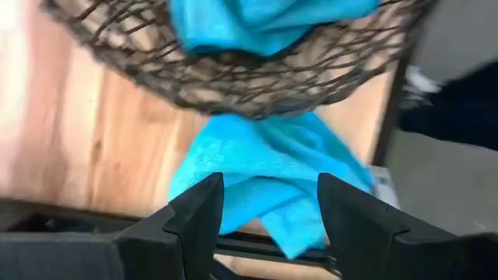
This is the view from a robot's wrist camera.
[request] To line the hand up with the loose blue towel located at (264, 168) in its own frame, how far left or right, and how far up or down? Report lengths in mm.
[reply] Right 3mm, down 49mm.
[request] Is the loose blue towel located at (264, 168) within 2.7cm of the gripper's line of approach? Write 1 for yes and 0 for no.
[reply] 0
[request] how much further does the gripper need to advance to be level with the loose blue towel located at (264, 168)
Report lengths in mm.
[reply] 120mm.
